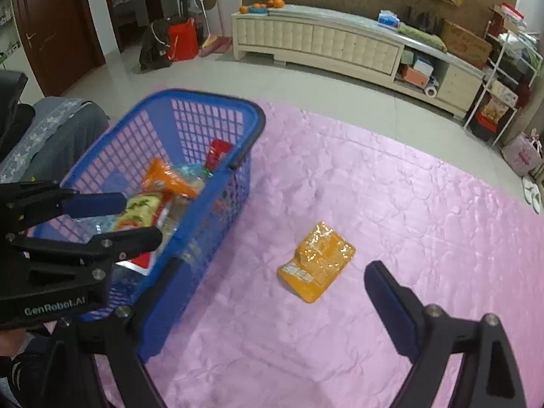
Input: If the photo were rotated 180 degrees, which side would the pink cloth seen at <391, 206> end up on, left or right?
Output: Left.
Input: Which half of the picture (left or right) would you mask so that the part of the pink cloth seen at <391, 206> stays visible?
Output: Left.
